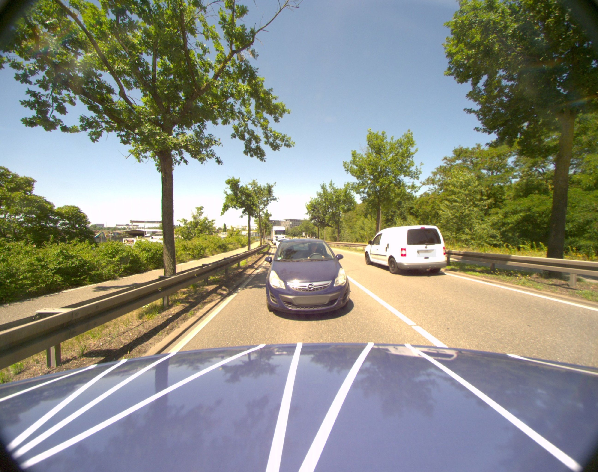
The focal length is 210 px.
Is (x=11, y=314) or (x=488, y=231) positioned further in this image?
(x=488, y=231)

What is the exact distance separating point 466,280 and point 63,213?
18.6m

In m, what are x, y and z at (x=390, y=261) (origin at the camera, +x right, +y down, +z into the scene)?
(3.43, 0.90, 7.96)

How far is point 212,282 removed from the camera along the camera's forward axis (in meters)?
6.81

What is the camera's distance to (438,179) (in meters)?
24.3

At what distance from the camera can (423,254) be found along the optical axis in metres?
6.11

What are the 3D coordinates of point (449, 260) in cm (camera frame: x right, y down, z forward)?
(428, 64, 602)

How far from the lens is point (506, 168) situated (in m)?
20.8

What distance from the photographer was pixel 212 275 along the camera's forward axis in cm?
605

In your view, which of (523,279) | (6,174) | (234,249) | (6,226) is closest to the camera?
(523,279)

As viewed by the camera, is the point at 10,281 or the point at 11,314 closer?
the point at 11,314

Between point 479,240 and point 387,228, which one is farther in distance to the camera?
point 387,228

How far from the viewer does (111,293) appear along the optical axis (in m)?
6.00

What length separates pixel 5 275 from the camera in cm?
464

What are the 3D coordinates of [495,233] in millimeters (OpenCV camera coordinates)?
(15080, -400, 16195)

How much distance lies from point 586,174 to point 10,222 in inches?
1186

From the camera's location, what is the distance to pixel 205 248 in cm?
1665

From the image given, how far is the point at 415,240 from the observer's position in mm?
6493

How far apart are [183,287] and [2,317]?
11.1ft

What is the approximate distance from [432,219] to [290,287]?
39.3m

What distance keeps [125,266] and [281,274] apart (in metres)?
7.52

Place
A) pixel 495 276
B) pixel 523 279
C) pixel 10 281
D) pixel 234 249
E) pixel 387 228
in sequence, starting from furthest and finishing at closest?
1. pixel 387 228
2. pixel 234 249
3. pixel 495 276
4. pixel 523 279
5. pixel 10 281

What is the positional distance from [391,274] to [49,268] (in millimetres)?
10809
